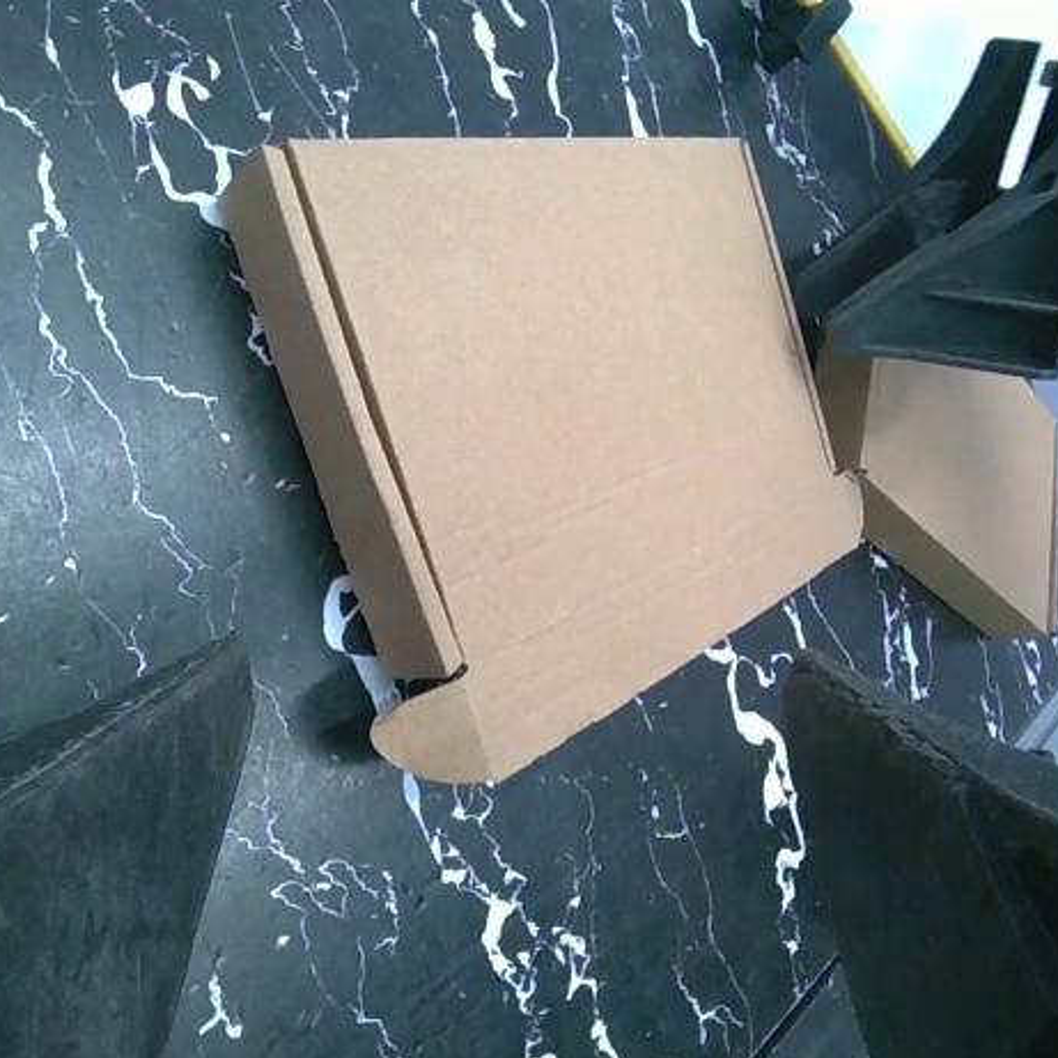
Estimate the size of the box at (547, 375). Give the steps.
Physical span ≈ 15.8 cm
Edges: (480, 141), (638, 692)
Span in the image = √((638 − 480)² + (692 − 141)²) = 573 px
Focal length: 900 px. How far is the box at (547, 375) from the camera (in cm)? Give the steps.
Distance = focal length × physical span ÷ span in the image = 900 × 15.8 ÷ 573 = 24.8 cm
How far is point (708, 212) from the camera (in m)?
0.31
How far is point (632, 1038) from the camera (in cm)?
28.6
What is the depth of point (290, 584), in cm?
22.7
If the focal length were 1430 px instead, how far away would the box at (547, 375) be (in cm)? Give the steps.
Distance = focal length × physical span ÷ span in the image = 1430 × 15.8 ÷ 573 = 39.4 cm
